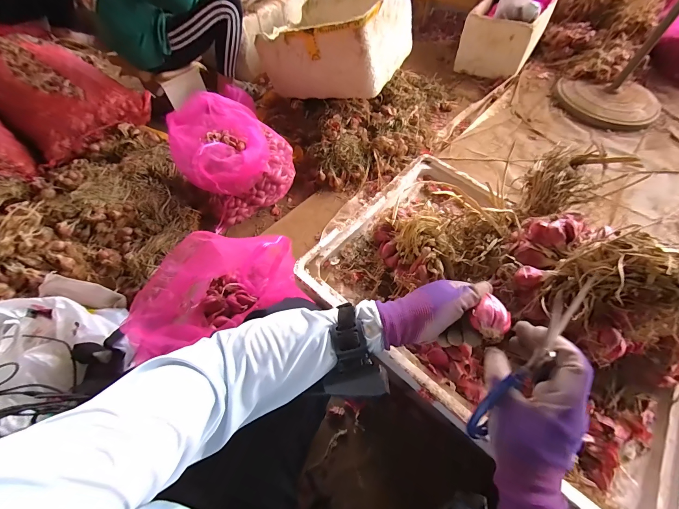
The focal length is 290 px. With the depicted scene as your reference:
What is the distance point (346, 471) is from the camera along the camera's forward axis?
0.653 meters

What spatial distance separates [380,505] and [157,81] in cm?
168.1

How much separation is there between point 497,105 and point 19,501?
5.598ft

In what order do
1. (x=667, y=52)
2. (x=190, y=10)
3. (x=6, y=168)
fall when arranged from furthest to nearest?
(x=667, y=52) → (x=190, y=10) → (x=6, y=168)

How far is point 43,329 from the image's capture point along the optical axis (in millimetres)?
713

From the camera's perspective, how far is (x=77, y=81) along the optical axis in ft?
3.588

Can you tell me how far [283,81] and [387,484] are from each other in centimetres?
159.7

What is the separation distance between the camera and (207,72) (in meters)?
1.356

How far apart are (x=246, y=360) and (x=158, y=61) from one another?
139.5 centimetres

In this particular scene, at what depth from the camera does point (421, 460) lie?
2.162 feet

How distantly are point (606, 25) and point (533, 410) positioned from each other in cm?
208.4

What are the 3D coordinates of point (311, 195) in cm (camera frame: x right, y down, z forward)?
(-11.3, -23.5, 113.5)

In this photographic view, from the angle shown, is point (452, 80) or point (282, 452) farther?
point (452, 80)

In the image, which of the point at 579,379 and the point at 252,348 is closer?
the point at 579,379

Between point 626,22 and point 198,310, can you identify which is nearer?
point 198,310

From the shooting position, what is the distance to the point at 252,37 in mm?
1398

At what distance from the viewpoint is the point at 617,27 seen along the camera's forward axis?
138.5cm

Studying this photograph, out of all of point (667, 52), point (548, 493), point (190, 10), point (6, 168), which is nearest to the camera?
point (548, 493)

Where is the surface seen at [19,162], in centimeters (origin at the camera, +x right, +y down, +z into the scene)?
(-106.3, -30.7, 94.9)

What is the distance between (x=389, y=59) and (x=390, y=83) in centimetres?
13.3

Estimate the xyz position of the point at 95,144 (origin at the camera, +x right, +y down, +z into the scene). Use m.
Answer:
(-0.896, -0.402, 1.045)

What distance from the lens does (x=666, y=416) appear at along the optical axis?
1.272 ft

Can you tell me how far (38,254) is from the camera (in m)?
0.763
